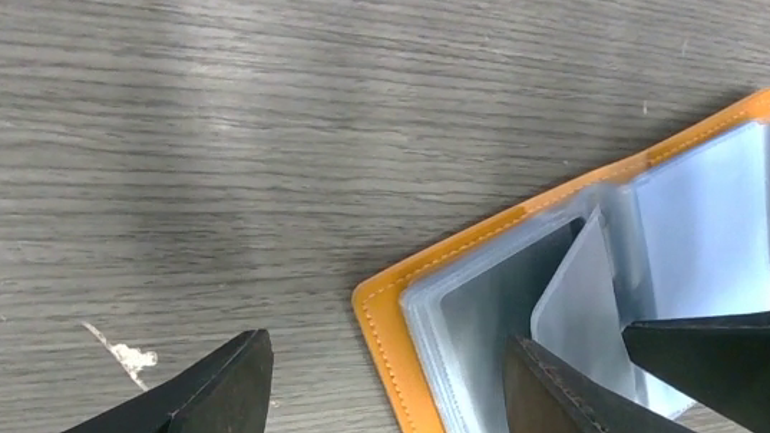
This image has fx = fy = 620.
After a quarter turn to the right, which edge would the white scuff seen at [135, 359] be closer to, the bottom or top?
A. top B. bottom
A
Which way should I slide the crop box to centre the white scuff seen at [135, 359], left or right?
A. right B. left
B
